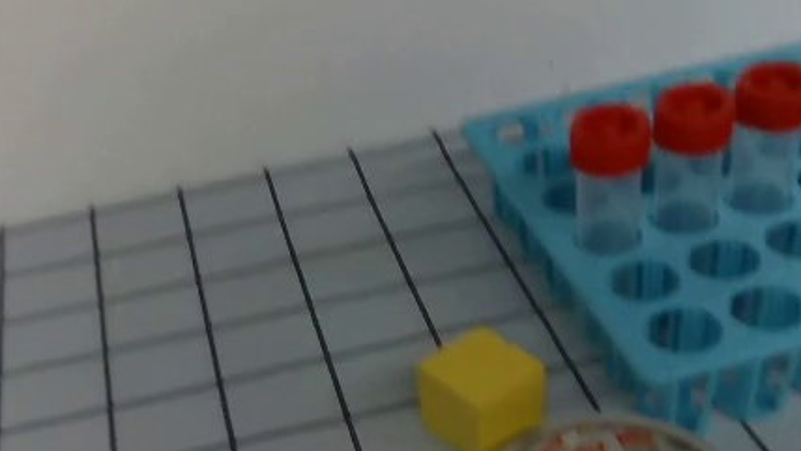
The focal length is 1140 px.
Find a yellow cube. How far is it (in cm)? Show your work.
Position in the image: (483, 390)
Opposite edges: (429, 425), (534, 358)
Size in the image = √((534 - 429)² + (425 - 358)²) = 125 px
True size ≈ 5.3 cm
Depth = focal length · true size / size in the image = 1140 · 5.3 / 125 = 48.3 cm
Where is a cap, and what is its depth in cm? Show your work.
Position in the image: (612, 133)
Opposite edges: (571, 140), (650, 140)
Size in the image = 650 - 571 = 79 px
True size ≈ 2.9 cm
Depth = focal length · true size / size in the image = 1140 · 2.9 / 79 = 41.8 cm
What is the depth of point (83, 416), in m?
0.51
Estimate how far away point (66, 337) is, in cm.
56.4
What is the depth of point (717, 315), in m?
0.44
